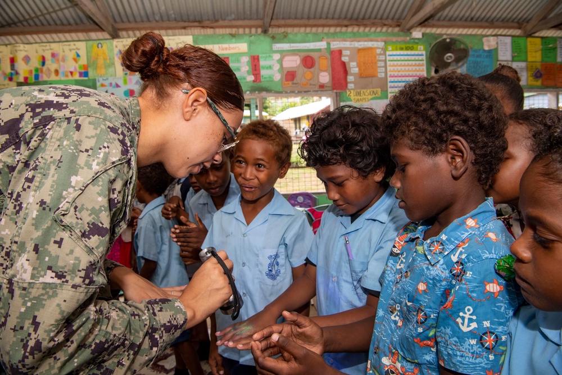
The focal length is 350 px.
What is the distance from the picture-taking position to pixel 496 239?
1040 millimetres

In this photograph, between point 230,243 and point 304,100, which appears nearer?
point 230,243

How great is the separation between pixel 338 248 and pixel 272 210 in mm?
615

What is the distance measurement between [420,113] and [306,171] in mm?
4703

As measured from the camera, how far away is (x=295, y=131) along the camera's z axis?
227 inches

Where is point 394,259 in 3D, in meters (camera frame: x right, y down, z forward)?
(0.44, 0.28, 1.36)

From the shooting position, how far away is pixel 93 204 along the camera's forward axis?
37.5 inches

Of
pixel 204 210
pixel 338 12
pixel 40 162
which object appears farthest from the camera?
pixel 338 12

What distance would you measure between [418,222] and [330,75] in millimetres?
4813

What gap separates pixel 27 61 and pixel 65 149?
241 inches

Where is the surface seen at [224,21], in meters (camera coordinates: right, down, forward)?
(-0.89, -2.62, 5.60)

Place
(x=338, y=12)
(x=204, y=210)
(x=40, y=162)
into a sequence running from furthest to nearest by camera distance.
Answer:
(x=338, y=12), (x=204, y=210), (x=40, y=162)

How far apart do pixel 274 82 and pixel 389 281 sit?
493 centimetres

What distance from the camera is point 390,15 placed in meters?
5.85

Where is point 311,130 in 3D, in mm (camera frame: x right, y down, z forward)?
(156, -298, 1841)

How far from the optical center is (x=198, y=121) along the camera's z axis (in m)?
1.40

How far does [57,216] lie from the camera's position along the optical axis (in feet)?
2.93

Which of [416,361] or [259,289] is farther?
[259,289]

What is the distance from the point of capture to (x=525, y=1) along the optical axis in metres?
5.76

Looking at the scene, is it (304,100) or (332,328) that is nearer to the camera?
(332,328)

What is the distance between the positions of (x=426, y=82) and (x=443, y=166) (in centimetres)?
30

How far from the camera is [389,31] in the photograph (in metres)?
5.96

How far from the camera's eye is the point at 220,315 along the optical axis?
86.1 inches
